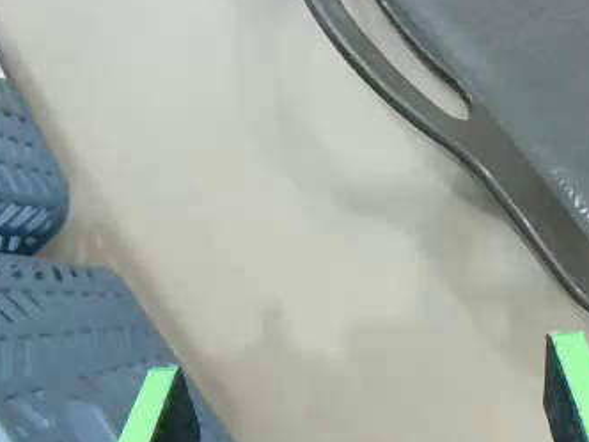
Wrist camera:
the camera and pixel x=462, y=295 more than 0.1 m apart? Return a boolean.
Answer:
True
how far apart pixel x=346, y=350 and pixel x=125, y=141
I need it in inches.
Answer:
5.1 in
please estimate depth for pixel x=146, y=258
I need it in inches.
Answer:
10.6 in
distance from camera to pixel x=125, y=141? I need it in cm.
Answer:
27.5 cm
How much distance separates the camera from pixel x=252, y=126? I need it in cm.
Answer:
26.0 cm
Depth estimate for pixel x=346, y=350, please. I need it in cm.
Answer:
24.7 cm
